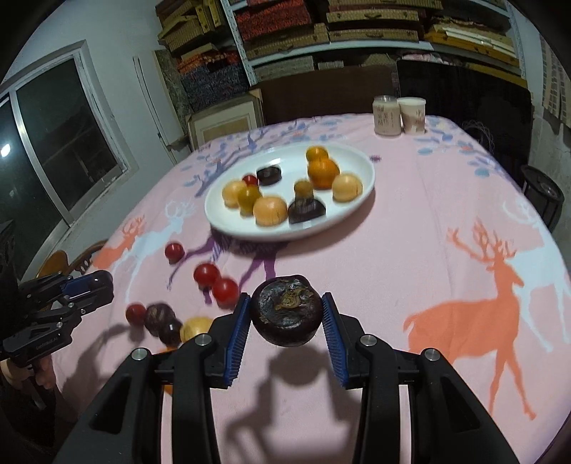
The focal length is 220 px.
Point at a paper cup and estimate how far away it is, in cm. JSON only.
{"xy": [411, 105], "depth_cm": 35.9}
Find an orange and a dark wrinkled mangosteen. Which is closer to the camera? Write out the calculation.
Orange: pixel (322, 171), depth ≈ 29.4 cm
Dark wrinkled mangosteen: pixel (286, 309), depth ≈ 10.6 cm
Depths: 10.6 < 29.4
Answer: dark wrinkled mangosteen
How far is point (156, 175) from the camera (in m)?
1.331
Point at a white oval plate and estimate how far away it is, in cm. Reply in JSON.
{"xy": [288, 157], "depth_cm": 40.0}
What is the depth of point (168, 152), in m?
1.391
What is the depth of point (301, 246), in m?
0.257
